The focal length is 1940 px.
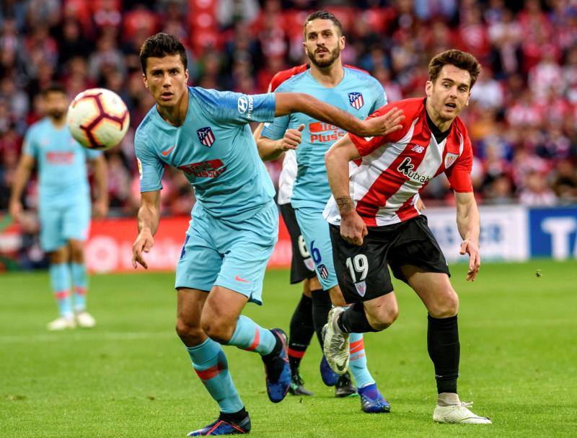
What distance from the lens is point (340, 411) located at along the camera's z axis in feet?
44.0

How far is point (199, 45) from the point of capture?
44.8 metres

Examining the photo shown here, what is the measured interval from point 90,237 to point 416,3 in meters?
15.0

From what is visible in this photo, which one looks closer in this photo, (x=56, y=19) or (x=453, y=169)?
(x=453, y=169)

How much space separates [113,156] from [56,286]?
14307 mm

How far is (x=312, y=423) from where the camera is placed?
40.9 ft

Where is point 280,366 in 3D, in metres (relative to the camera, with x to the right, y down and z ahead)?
(-0.05, 0.96, 12.65)

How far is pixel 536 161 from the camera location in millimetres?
42094

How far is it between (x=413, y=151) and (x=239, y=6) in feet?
113

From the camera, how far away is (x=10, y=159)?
123 feet

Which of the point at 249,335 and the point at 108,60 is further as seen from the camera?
the point at 108,60

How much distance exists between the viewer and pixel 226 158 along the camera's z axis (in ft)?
40.0

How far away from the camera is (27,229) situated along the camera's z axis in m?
36.4

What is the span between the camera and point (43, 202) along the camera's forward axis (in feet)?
81.3

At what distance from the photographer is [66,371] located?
58.2 feet

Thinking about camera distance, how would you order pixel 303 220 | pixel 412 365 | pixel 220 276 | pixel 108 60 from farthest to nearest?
pixel 108 60
pixel 412 365
pixel 303 220
pixel 220 276

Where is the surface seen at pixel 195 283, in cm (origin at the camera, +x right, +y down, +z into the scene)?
(-59, 41, 1230)

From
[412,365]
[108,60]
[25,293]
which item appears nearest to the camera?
[412,365]

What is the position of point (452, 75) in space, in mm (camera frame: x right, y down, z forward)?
(1024, -896, 12086)

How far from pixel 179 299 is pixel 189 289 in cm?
9

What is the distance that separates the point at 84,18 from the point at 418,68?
799 cm

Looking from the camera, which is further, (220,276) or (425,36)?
(425,36)

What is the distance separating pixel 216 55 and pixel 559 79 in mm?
8515
